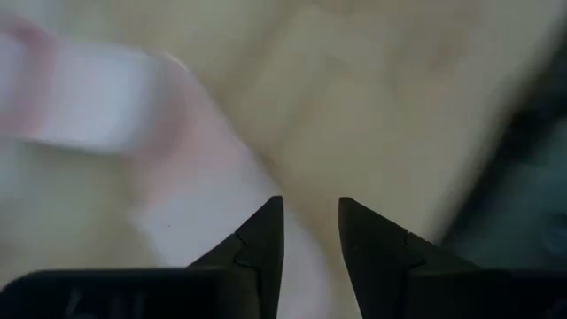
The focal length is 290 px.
The slide at (x=205, y=203) lies at roughly 0.242 m from the camera.
A string stretched from pixel (x=345, y=288) to the slide at (x=205, y=203) would measure 0.131 m.
The distance from the camera to pixel (x=157, y=25) is 0.275 m.
The distance from the camera to pixel (x=124, y=206) comes out to 0.252 m.
The direct distance between pixel (x=323, y=128) and pixel (x=291, y=268) works out to 0.116 m.
